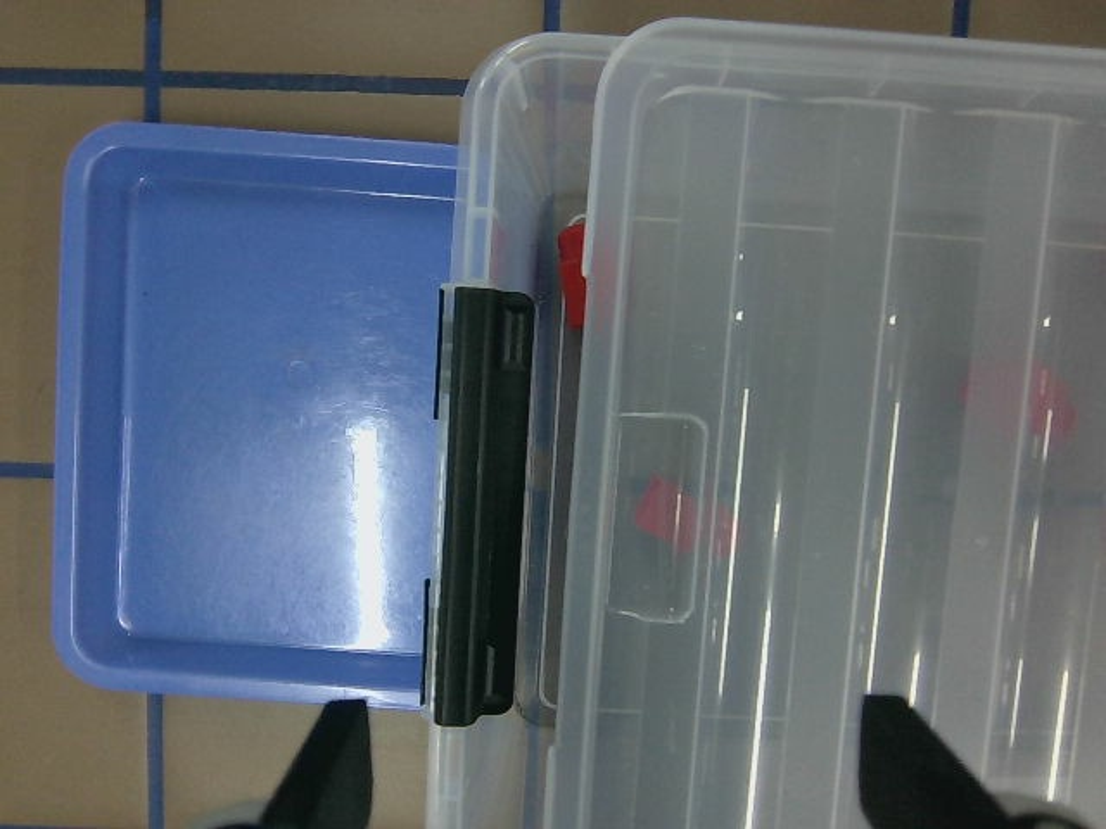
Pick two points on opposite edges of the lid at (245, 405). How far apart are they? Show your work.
Real size ≈ 33.2 cm
Edges: (229, 694), (262, 133)
Apparent size = √((262 - 229)² + (694 - 133)²) = 562 px
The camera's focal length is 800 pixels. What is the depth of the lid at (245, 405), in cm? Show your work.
Distance from the camera = focal length · real size / apparent size = 800 · 33.2 / 562 = 47.3 cm
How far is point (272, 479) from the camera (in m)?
0.494
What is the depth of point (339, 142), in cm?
46.0
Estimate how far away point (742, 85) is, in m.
0.302
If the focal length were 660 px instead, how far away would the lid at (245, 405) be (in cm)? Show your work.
Distance from the camera = focal length · real size / apparent size = 660 · 33.2 / 562 = 39.0 cm
